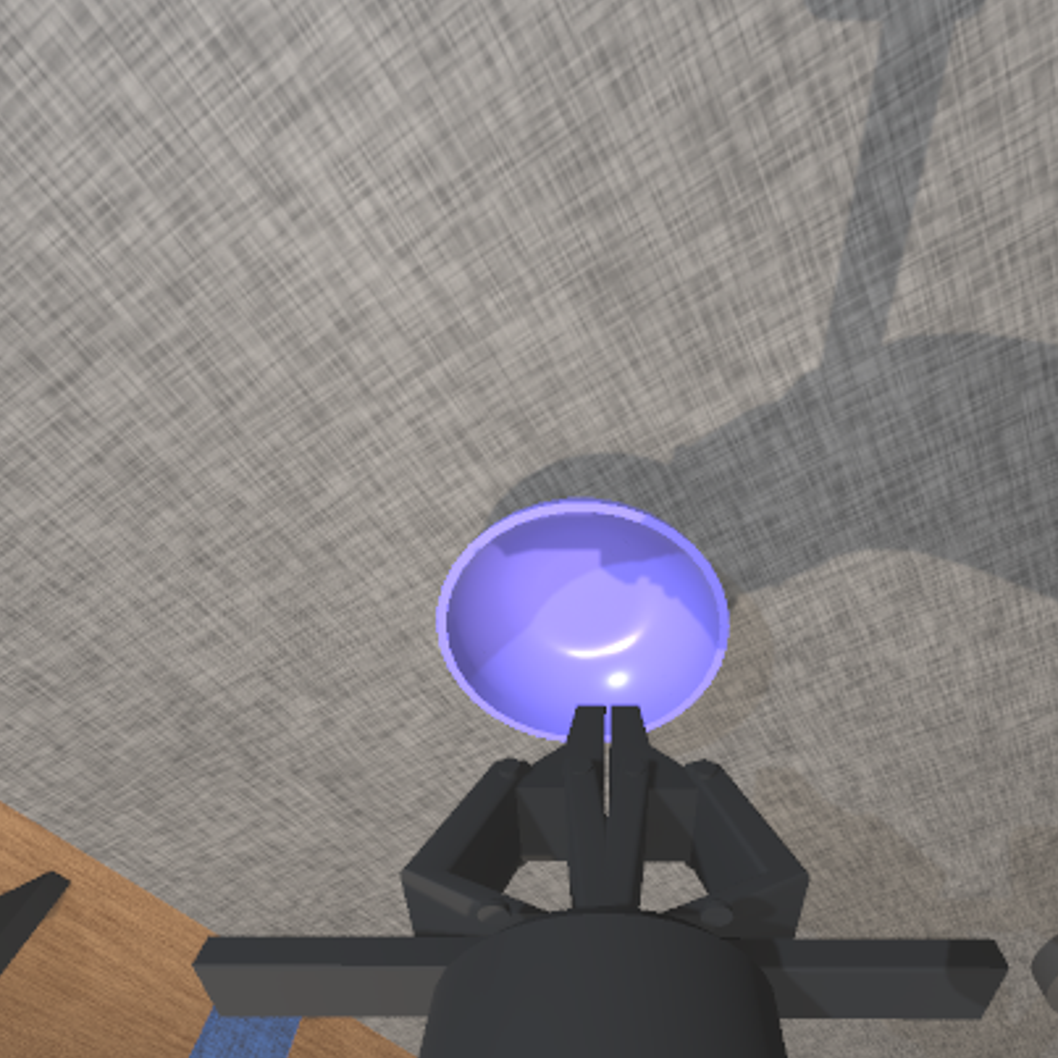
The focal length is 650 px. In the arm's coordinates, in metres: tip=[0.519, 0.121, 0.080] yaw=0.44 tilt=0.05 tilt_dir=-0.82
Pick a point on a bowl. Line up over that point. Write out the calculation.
Bowl: at (581, 615)
Going straight down, the gripper lands at: (606, 576)
Gap right in the picture ≈ -0.009 m
Gap up in the picture ≈ -0.017 m
Picture right, in the arm's axes = (cos(yaw), sin(yaw)) = (cos(0.44), sin(0.44)) = (0.905, 0.426)
Picture up, in the arm's axes = (-sin(yaw), cos(yaw)) = (-0.426, 0.905)
Move = gap right × picture right + gap up × picture up = -0.009 × (0.905, 0.426) + (-0.017) × (-0.426, 0.905) = (-0.001, -0.019) m
Target = tip + move = (0.519, 0.121) + (-0.001, -0.019) = (0.518, 0.102) m
Length of the move = √((-0.001)² + (-0.019)²) = 0.019 m
Already lined up (within 0.02 m)? 0.019 < 0.02, so yes
